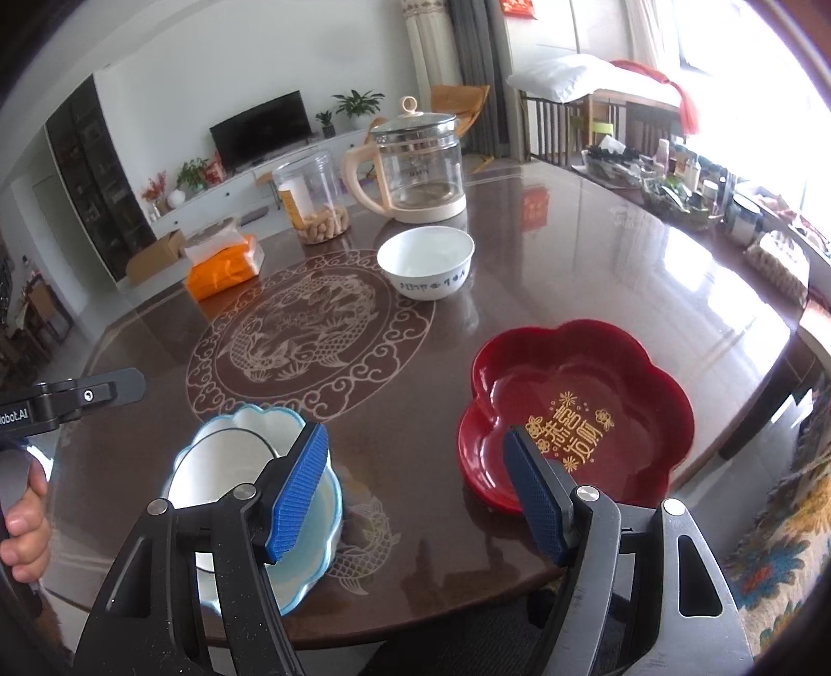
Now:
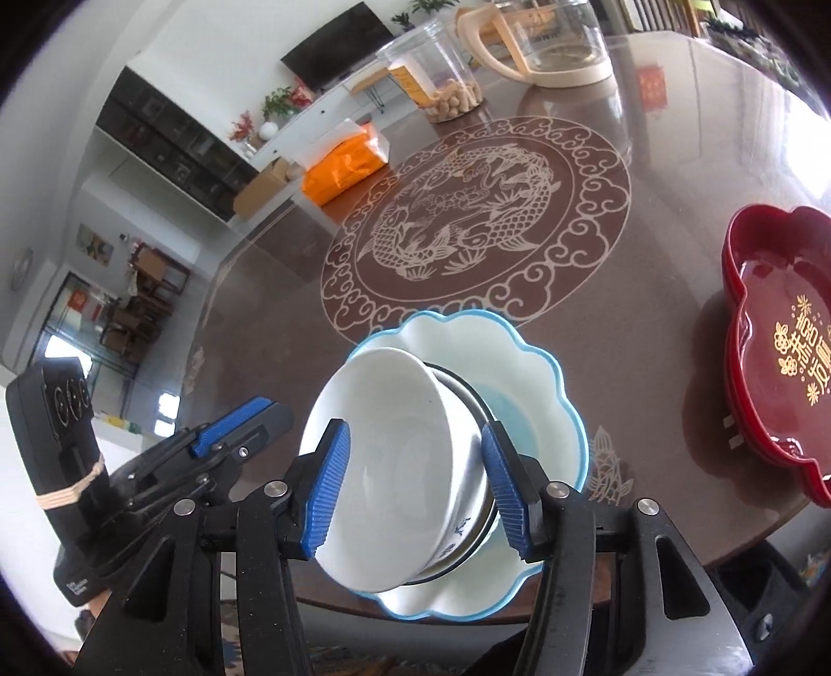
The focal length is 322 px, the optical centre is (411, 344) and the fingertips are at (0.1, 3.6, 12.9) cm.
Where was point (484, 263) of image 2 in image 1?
[306, 374]
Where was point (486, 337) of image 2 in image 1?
[287, 427]
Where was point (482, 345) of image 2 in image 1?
[285, 432]
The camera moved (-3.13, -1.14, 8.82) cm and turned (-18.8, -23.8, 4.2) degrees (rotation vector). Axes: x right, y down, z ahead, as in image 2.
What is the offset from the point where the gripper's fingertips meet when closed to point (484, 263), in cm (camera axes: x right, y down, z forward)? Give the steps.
Same point in image 1: (306, 374)
Lens distortion: too large to triangulate
Estimated depth ≈ 25.4 cm
Right of the camera ≈ 6.1 cm
Down from the camera ≈ -6.7 cm
Offset = (right, down, depth) - fingertips = (6.1, -6.7, 25.4) - (0.1, 3.6, 12.9) = (6.0, -10.3, 12.5) cm
Is that point where the fingertips would close? no
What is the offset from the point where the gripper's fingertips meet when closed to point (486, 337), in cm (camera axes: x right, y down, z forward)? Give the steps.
Same point in image 1: (287, 427)
Lens distortion: too large to triangulate
Estimated depth ≈ 17.1 cm
Right of the camera = (x - centre x) * depth / focal length = (486 - 411) * 17.1 / 322 = 4.0 cm
Down from the camera = (y - centre y) * depth / focal length = (337 - 344) * 17.1 / 322 = -0.4 cm
Offset = (right, down, depth) - fingertips = (4.0, -0.4, 17.1) - (0.1, 3.6, 12.9) = (3.9, -4.0, 4.2) cm
Is that point where the fingertips would close? no
